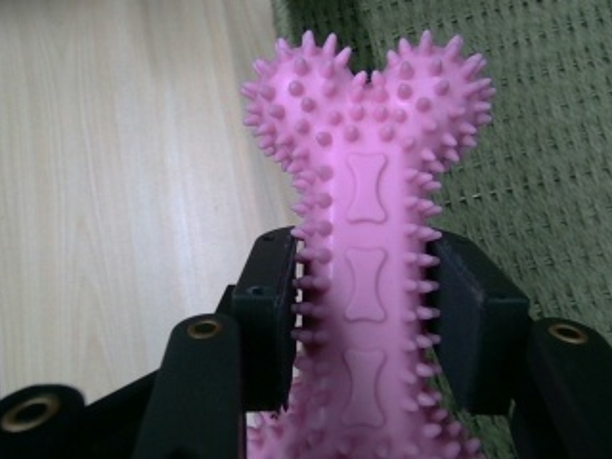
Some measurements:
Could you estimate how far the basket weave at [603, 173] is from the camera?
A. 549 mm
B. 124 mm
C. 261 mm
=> C.
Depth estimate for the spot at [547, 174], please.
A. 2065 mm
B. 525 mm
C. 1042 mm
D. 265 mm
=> D.
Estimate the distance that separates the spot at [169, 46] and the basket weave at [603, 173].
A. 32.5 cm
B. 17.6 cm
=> A.
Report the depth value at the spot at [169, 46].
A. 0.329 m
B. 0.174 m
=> A.
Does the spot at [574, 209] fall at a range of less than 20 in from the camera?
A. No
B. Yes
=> B.
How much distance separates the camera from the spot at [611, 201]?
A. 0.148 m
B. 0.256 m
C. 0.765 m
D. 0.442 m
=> B.
